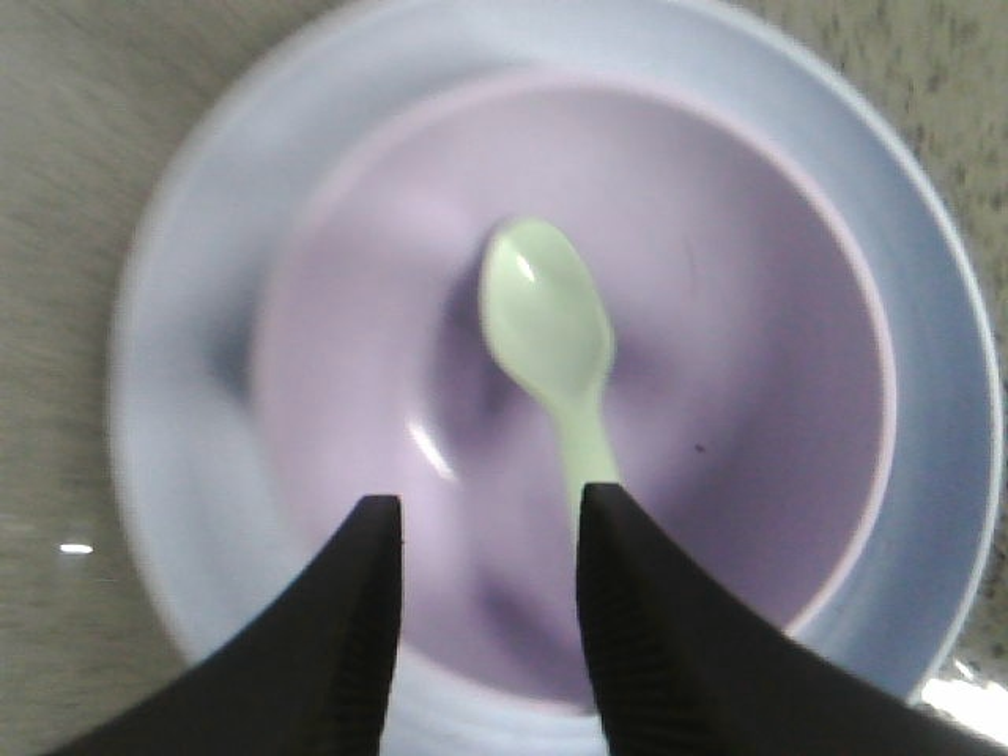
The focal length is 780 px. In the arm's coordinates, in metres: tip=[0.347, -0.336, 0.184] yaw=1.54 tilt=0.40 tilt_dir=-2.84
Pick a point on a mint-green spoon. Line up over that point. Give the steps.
Mint-green spoon: at (547, 331)
Where the gripper would land: (527, 457)
Error right in the picture ≈ 0.005 m
Error up in the picture ≈ 0.034 m
Picture right, in the arm's axes = (cos(yaw), sin(yaw)) = (cos(1.54), sin(1.54)) = (0.031, 1.000)
Picture up, in the arm's axes = (-sin(yaw), cos(yaw)) = (-1.000, 0.031)
Move = error right · picture right + error up · picture up = 0.005 · (0.031, 1.000) + 0.034 · (-1.000, 0.031) = (-0.034, 0.006) m
Target = tip + move = (0.347, -0.336) + (-0.034, 0.006) = (0.313, -0.330) m
Length of the move = √((-0.034)² + 0.006²) = 0.035 m
Already lined up (within 0.02 m)? 0.035 ≥ 0.02, so no
